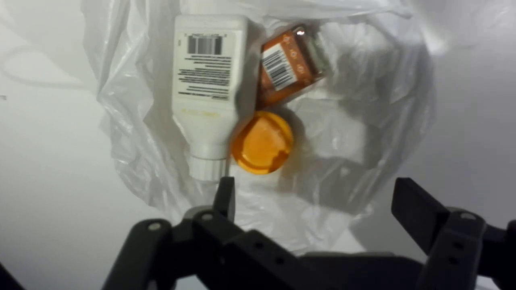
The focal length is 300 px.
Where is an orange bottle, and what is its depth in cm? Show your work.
Pixel: (262, 141)
Opposite edges: (245, 170), (284, 119)
Apparent size = √((284 − 245)² + (170 − 119)²) = 64 px
Physical size ≈ 6.0 cm
Distance = focal length × physical size / apparent size = 300 × 6.0 / 64 = 28.1 cm
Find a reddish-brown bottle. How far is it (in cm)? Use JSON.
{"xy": [284, 70], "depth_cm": 22.5}
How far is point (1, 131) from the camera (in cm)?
37.6
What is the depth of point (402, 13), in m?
0.221
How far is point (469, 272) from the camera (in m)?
0.080
